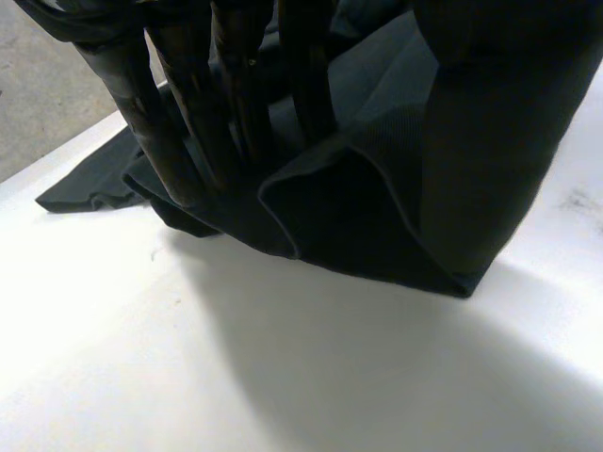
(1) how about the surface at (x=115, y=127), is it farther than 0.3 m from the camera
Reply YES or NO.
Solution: YES
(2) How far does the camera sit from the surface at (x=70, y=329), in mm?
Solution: 177 mm from the camera.
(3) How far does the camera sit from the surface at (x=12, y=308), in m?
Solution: 0.22 m or so.
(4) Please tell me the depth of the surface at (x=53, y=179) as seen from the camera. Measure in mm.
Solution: Somewhere near 433 mm.
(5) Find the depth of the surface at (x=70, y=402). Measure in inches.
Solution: It's about 6 in away.
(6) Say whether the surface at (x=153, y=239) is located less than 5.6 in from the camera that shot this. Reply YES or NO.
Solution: NO
